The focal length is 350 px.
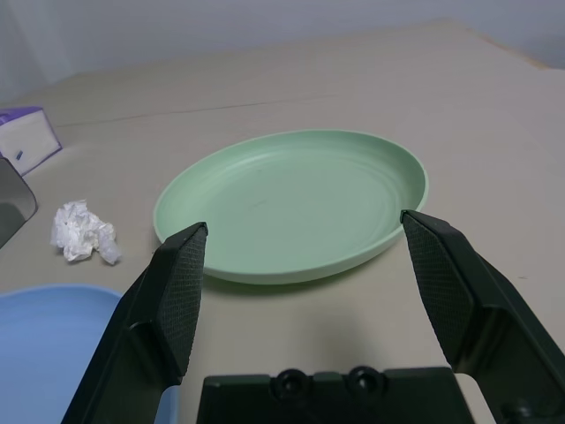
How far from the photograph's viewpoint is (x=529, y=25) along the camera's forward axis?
0.772m

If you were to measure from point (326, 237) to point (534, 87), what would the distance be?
365 mm

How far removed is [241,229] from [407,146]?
18.7 cm

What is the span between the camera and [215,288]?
8.41 inches

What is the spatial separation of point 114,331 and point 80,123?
60.3 cm

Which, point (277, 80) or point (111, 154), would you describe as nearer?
point (111, 154)

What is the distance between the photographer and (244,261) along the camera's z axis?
0.221 metres

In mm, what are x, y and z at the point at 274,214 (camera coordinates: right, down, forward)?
(-2, 2, 260)

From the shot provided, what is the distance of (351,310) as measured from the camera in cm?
18.6

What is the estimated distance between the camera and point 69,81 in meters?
0.959

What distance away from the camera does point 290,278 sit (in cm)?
18.4

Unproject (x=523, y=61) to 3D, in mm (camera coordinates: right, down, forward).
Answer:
(353, -216, 493)

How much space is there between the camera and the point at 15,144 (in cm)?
42.8

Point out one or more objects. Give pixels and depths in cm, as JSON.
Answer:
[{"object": "green plate", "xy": [291, 203], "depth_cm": 26.8}]

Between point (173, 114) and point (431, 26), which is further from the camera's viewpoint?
point (431, 26)

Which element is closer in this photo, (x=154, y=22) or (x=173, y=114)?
(x=173, y=114)

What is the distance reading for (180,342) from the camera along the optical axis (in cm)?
9.1

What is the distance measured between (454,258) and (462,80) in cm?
47.2
